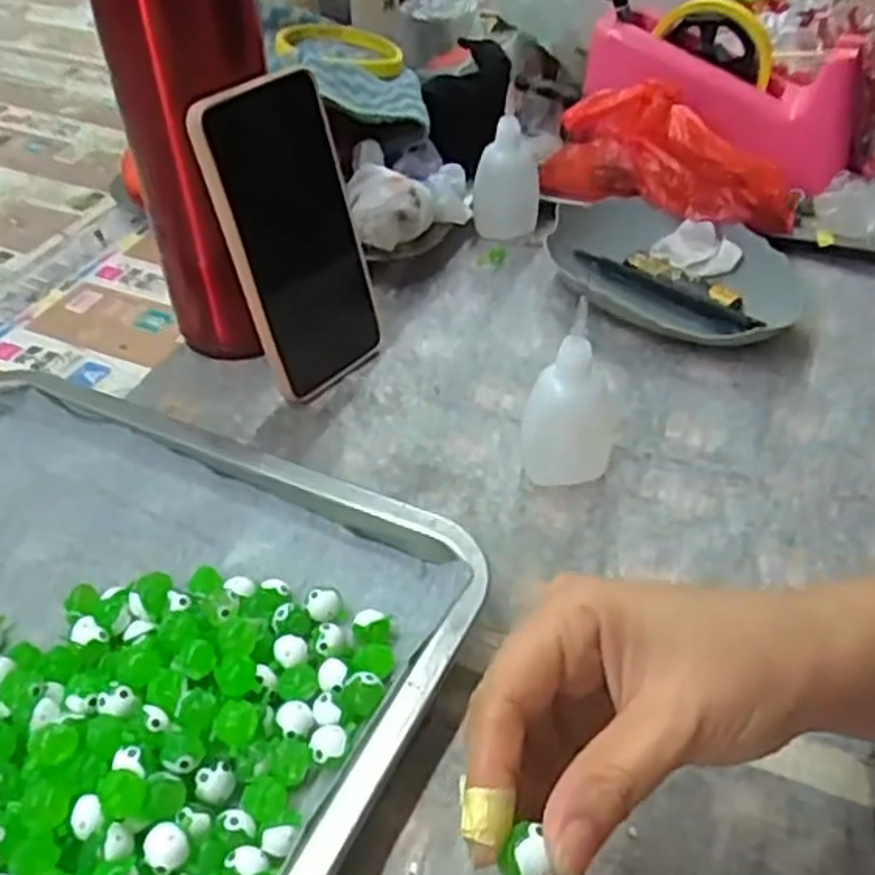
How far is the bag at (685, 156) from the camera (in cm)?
59.2
